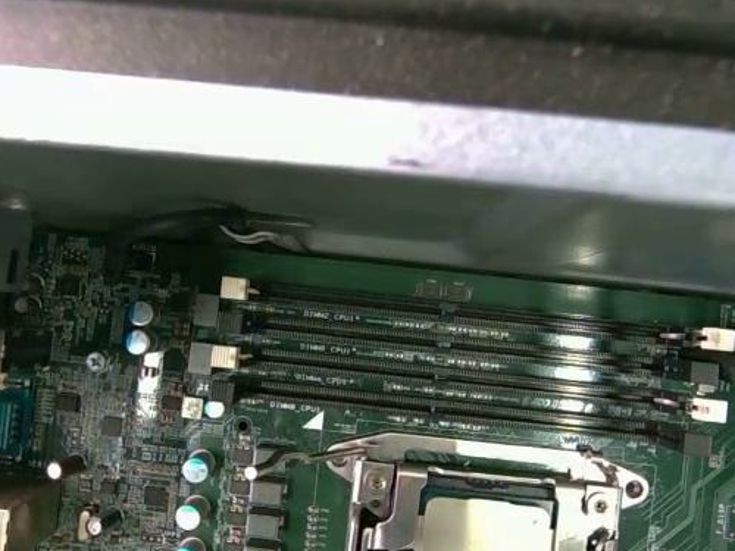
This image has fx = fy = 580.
<question>The cover at (402, 513) — depth (cm)?</question>
<answer>17.4 cm</answer>
<question>The point at (438, 432) — depth (cm)?</question>
<answer>18.2 cm</answer>
<question>how far is it the point at (366, 415) to the cpu at (491, 547)
(in cm)</question>
<answer>5.5 cm</answer>
<question>what is distance of the point at (366, 415) to the camera
(in cm)</question>
<answer>18.3 cm</answer>
<question>How far does the cover at (402, 513) sit from the point at (25, 306) (cm)?</question>
<answer>13.6 cm</answer>
